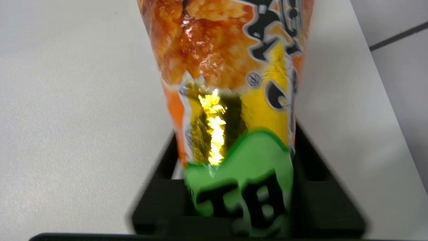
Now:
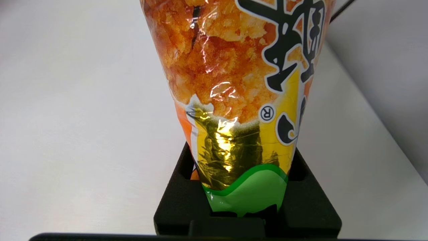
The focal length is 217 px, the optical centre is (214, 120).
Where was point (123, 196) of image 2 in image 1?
[67, 198]
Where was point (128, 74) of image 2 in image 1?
[103, 42]
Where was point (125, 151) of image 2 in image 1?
[80, 140]
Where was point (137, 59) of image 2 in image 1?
[118, 26]
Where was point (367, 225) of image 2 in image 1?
out of view
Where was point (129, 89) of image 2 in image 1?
[100, 62]
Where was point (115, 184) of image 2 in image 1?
[59, 180]
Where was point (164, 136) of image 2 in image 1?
[136, 130]
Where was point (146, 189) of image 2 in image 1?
[99, 193]
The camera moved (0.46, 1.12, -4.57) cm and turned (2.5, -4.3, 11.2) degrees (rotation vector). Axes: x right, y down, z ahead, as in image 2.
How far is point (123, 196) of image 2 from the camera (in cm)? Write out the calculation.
Same point in image 1: (67, 198)
Lens distortion: small
Corrected for the turn = (67, 198) rotated by (-2.5, 4.3, -11.2) degrees = (105, 230)
Parallax in y = 230 − 196 = 34 px
Pixels from centre = 230 − 120 = 110 px
Depth = (focal length × move down − pixels from centre × move ahead) ÷ parallax = (217 × 1.12 − 110 × (-4.57)) ÷ 34 = (243.04 − (-502.7)) ÷ 34 = 745.74 ÷ 34 = 21.9 cm
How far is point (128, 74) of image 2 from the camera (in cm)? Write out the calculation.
Same point in image 1: (103, 42)
Lens distortion: small
Corrected for the turn = (103, 42) rotated by (-2.5, 4.3, -11.2) degrees = (113, 75)
Parallax in x = 113 − 128 = -15 px
Pixels from centre = 113 − 214 = -101 px
Depth = (focal length × move right − pixels from centre × move ahead) ÷ parallax = (217 × 0.46 − (-101) × (-4.57)) ÷ (-15) = (99.82 − 461.57) ÷ (-15) = -361.75 ÷ (-15) = 24.1 cm
